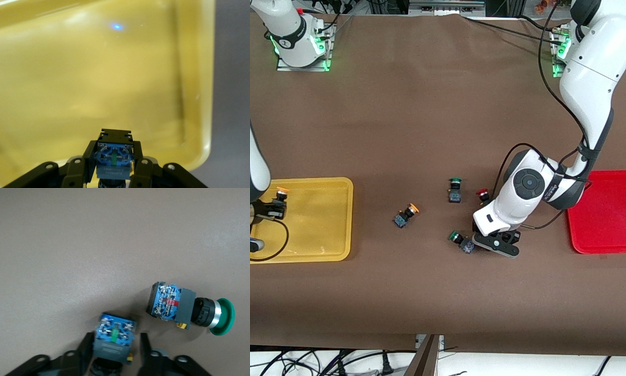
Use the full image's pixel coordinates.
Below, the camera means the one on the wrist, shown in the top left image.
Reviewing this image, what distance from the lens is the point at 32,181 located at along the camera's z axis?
0.309ft

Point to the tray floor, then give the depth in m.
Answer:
(98, 78), 0.189 m

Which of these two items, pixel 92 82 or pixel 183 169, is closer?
pixel 183 169

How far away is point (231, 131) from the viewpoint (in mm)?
230

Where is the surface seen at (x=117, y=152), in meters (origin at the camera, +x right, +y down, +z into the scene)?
(-0.007, 0.051, 0.132)

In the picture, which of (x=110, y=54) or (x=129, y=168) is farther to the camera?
(x=110, y=54)

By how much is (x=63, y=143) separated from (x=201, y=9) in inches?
9.70

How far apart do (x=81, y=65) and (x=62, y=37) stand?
0.119ft

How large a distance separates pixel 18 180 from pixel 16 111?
0.466 ft

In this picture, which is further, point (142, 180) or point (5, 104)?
point (5, 104)

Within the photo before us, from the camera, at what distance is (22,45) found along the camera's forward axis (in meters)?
0.169

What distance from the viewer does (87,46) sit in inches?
6.73

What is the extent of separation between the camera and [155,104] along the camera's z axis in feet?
0.679

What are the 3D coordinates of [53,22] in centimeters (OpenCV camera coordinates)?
(-7.8, -7.6, 16.0)

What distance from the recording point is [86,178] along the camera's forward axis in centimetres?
11.8

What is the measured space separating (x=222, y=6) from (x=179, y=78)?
85mm

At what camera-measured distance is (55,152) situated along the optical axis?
243 millimetres

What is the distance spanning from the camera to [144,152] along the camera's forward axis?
0.803 feet
